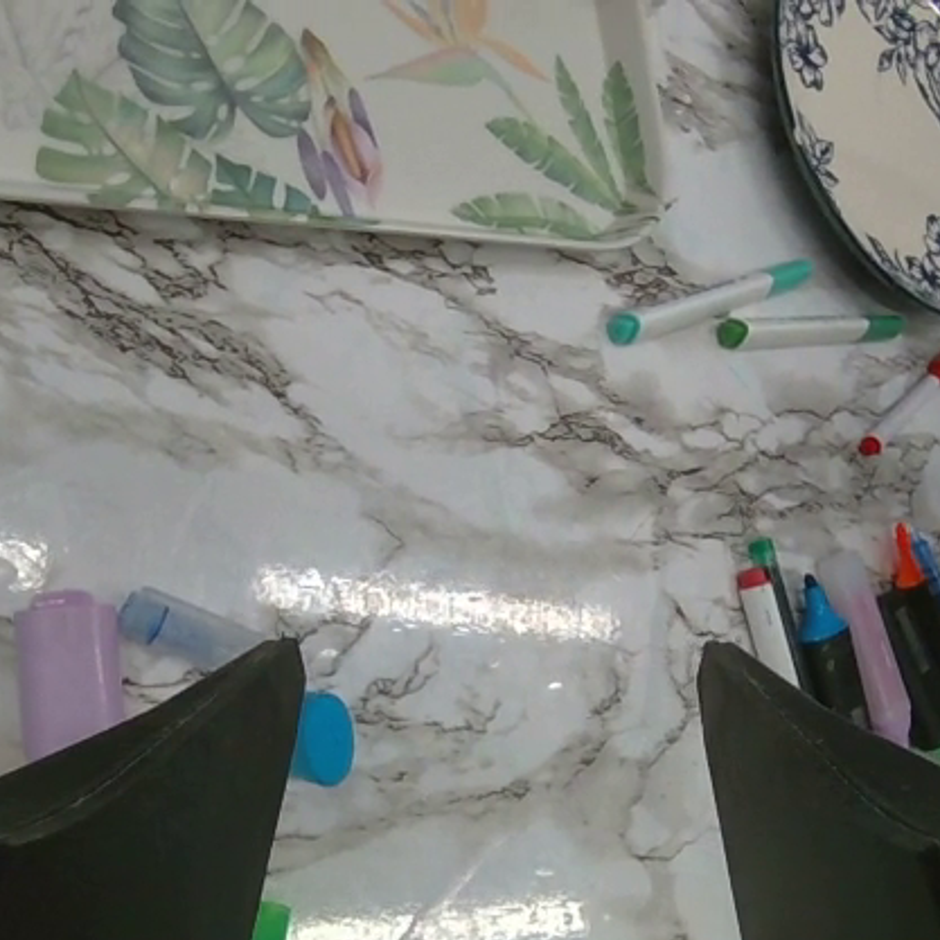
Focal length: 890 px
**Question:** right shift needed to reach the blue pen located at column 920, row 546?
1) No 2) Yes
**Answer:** 2)

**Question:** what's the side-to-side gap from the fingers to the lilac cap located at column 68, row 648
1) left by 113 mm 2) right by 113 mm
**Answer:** 1)

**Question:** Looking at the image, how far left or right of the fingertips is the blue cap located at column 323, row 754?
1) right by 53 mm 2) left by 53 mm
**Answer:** 2)

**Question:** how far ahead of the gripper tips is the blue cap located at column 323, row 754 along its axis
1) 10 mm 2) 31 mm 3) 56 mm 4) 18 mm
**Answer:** 2)

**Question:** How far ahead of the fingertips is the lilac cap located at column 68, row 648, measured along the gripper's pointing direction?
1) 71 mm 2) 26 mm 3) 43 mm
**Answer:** 3)

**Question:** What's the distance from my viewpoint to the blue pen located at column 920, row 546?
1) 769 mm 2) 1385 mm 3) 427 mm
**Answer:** 3)

